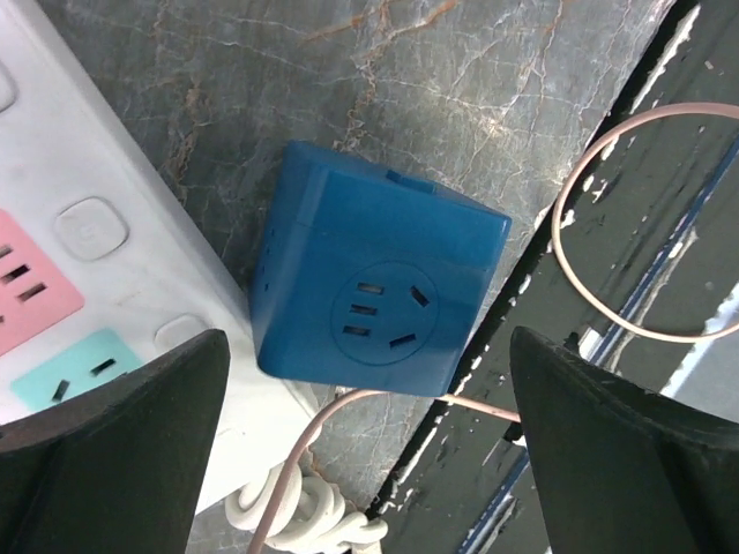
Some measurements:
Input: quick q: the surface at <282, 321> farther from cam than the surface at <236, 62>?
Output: nope
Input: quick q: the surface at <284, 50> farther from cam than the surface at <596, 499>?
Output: yep
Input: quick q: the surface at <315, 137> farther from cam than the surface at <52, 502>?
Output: yep
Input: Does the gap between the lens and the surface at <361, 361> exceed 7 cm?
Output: yep
